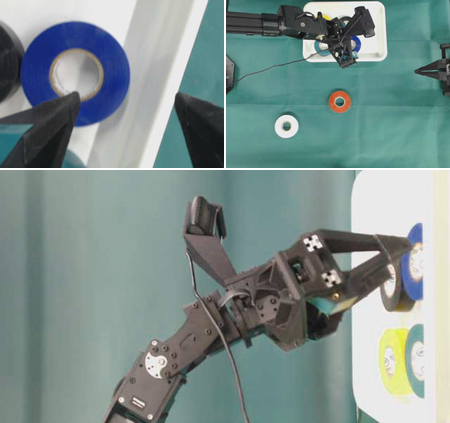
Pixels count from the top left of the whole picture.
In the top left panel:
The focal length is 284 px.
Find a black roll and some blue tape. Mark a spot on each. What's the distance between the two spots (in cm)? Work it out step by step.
Black roll: at (1, 72), depth ≈ 19.1 cm
Blue tape: at (115, 76), depth ≈ 19.9 cm
Gap in the image plane ≈ 7.7 cm
Depth gap = 19.9 - 19.1 = 0.8 cm
Straight-line distance = √(gap in the image plane² + depth gap²) = √(7.7² + 0.8²) = 7.7 cm
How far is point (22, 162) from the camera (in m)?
0.099
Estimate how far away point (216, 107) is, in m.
0.130
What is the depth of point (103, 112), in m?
0.201
